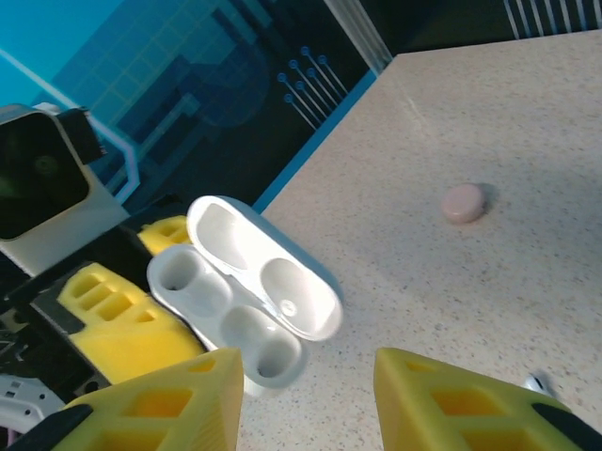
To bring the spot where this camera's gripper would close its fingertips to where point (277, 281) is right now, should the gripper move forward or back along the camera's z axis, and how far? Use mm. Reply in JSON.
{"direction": "forward", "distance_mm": 20}

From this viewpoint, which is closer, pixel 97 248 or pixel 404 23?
pixel 97 248

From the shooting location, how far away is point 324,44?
0.770 metres

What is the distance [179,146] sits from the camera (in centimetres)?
70.7

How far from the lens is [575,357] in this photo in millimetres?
278

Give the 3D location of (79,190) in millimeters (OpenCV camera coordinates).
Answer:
(-98, -17, 160)

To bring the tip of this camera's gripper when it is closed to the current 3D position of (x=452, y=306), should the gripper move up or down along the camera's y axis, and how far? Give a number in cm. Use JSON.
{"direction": "down", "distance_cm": 4.3}

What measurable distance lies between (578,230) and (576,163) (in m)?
0.083

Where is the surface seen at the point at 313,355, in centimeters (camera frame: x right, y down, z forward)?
(1.4, 15.2, 44.2)

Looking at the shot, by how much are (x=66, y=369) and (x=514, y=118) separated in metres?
0.515

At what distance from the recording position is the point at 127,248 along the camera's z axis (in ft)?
0.569

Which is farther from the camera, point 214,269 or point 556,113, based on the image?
point 556,113

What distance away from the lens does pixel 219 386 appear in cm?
7.1

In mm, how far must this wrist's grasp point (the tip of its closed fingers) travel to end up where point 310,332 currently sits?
17

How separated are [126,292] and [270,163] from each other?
0.694 metres

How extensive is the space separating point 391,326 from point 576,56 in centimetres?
40.3

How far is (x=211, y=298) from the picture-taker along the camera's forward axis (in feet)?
0.388

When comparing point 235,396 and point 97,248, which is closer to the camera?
point 235,396

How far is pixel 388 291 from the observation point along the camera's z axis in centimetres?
42.7

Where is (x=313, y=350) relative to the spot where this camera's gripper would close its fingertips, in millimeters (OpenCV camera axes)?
(12, 113, 354)

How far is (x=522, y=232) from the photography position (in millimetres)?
363

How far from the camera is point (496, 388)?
6.8 centimetres

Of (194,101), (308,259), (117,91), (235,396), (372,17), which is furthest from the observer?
(372,17)

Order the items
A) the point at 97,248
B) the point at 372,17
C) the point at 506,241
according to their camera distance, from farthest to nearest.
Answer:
the point at 372,17 > the point at 506,241 > the point at 97,248

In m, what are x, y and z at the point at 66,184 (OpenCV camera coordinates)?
(-0.100, -0.019, 0.155)

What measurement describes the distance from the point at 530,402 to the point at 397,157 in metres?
0.532

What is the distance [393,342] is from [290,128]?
0.545 m
